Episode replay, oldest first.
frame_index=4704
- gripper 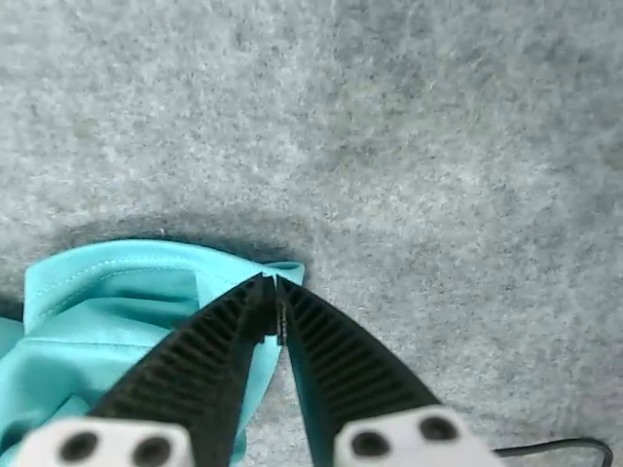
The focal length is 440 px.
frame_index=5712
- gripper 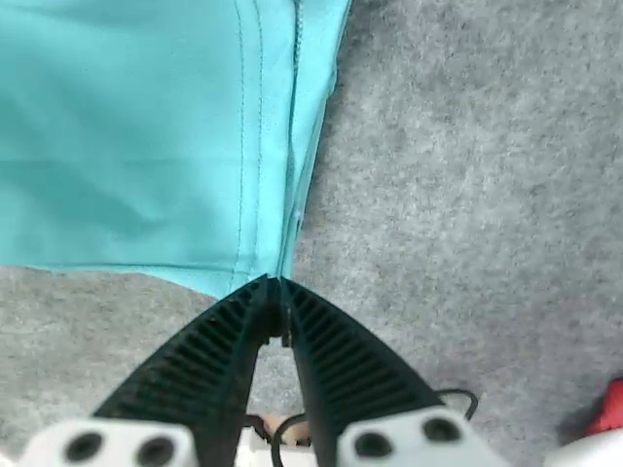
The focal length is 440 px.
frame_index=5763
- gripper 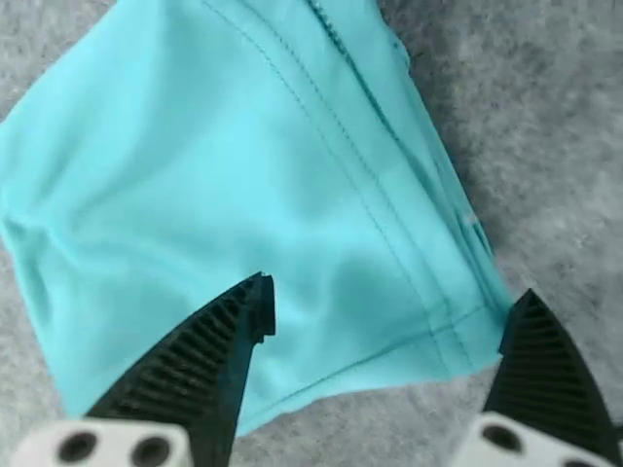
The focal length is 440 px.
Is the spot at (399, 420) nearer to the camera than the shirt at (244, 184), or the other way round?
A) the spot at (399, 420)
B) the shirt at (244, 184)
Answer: B)
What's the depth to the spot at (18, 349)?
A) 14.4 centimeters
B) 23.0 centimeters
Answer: B)
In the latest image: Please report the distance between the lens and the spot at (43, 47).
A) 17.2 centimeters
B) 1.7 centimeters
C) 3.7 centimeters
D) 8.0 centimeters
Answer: A)
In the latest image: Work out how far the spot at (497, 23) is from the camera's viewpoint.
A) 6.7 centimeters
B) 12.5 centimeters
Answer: B)
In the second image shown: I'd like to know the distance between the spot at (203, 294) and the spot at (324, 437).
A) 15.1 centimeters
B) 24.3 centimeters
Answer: A)
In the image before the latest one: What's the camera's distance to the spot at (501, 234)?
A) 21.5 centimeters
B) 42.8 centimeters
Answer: A)
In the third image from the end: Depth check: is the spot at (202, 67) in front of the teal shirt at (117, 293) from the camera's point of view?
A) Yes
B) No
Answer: A)
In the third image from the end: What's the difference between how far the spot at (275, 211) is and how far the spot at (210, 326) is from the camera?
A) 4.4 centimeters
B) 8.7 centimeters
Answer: A)
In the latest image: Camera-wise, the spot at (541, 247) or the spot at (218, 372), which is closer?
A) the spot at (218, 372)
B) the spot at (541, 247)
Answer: A)
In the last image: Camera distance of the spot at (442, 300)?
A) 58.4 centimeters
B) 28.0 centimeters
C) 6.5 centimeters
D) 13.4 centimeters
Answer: D)
